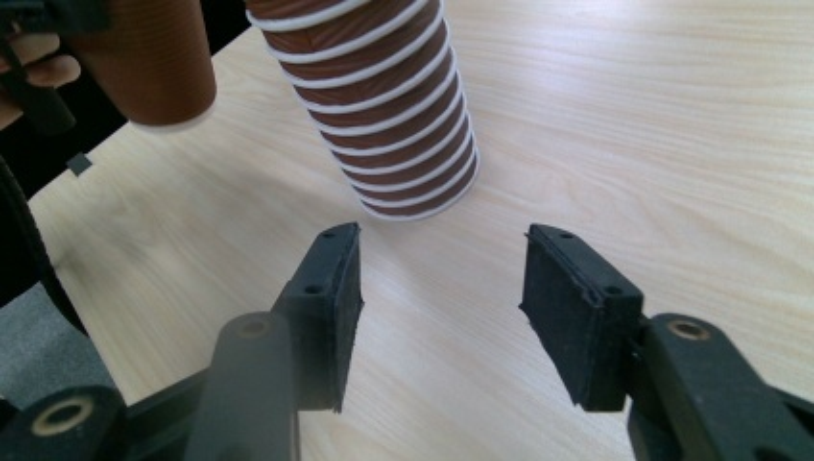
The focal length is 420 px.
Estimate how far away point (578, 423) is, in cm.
16.8
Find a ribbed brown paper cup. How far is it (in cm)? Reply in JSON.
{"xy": [365, 56], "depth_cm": 17.7}
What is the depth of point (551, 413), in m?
0.173
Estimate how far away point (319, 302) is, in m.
0.073
